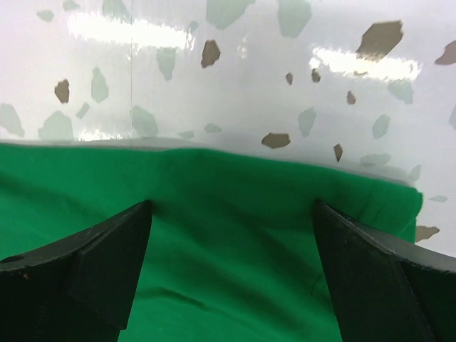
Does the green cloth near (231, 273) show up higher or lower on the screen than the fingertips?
The green cloth near (231, 273) is lower in the camera image.

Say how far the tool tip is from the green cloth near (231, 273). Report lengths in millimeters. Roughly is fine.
It measures 48 mm.

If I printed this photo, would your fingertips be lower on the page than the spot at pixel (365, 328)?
No.

